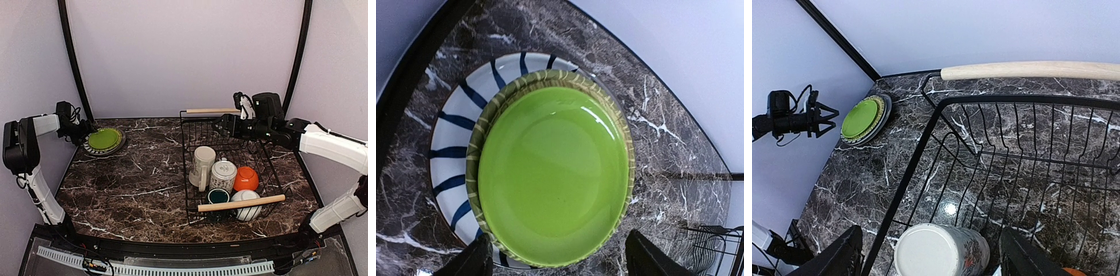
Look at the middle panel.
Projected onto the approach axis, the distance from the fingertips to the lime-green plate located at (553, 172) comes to 0.070 metres.
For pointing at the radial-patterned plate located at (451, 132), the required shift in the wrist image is up.
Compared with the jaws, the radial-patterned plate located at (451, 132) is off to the left.
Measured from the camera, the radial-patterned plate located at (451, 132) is 0.133 metres away.
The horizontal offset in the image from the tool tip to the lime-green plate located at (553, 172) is 0.004 metres left.
